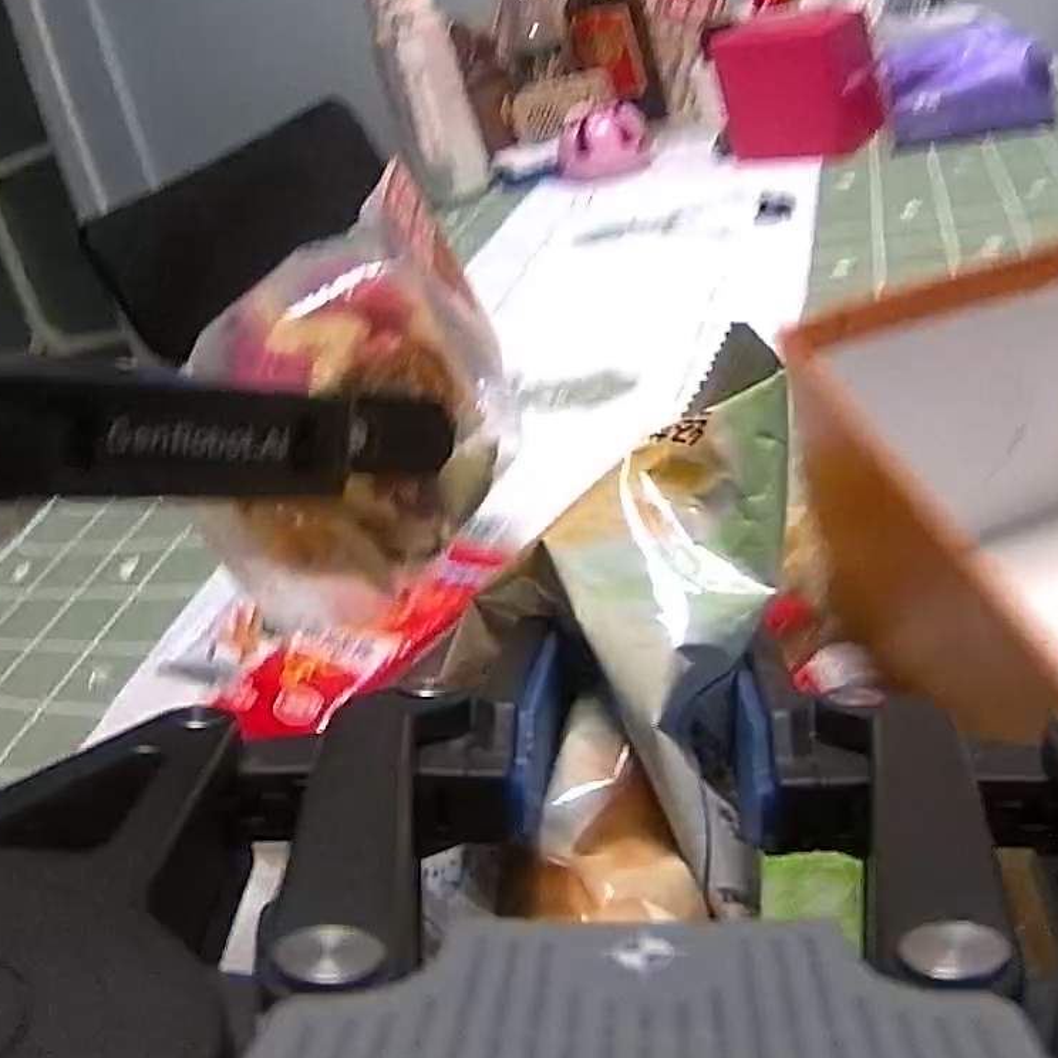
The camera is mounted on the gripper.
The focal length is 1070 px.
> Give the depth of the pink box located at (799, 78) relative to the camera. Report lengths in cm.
89.0
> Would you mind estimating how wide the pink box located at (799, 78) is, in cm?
14.1
